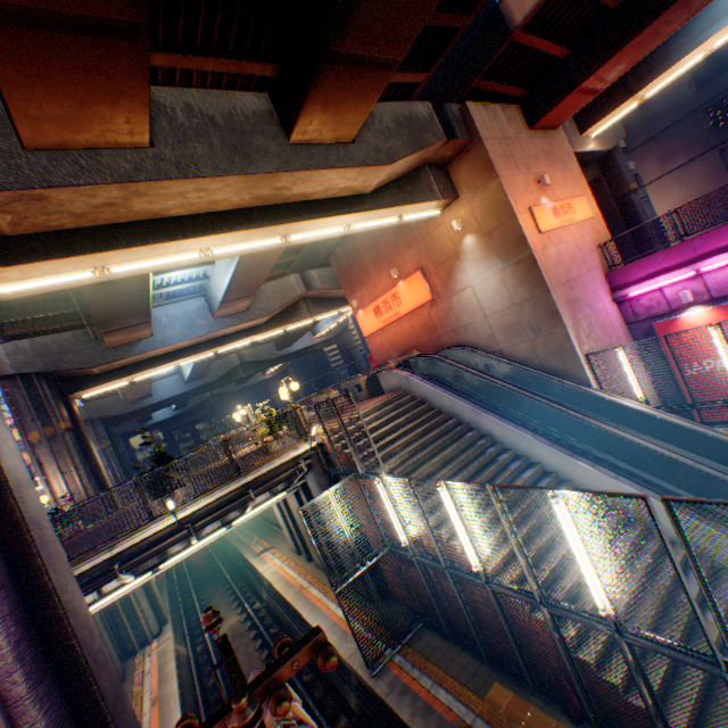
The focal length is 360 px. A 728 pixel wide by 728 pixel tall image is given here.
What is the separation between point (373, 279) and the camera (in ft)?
68.1

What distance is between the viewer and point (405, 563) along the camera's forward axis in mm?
11047

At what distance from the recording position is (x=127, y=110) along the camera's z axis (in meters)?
6.76

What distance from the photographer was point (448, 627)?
9719 millimetres

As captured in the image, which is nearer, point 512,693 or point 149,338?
point 512,693

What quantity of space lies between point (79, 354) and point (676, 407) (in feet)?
81.3

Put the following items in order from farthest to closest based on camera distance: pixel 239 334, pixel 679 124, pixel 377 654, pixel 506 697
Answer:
1. pixel 679 124
2. pixel 239 334
3. pixel 377 654
4. pixel 506 697

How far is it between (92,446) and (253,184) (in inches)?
658

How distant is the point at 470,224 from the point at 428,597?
523 inches

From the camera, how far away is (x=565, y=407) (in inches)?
472

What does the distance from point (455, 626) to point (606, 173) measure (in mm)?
25162

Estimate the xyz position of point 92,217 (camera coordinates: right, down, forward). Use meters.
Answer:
(-5.83, -3.14, 7.82)

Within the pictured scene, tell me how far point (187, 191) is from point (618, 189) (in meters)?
24.3

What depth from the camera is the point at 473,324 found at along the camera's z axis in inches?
646

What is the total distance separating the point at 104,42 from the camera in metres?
5.55

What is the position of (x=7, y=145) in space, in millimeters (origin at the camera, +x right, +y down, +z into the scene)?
(-6326, -3884, 6457)

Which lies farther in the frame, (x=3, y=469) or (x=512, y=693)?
(x=512, y=693)

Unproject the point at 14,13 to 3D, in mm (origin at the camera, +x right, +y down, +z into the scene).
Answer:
(-4598, -4613, 4785)

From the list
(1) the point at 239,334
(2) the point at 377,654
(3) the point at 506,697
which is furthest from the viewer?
(1) the point at 239,334

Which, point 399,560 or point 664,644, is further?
point 399,560

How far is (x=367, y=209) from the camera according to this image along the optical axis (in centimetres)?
1222

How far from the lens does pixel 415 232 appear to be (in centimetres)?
1717

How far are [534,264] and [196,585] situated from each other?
91.9 feet
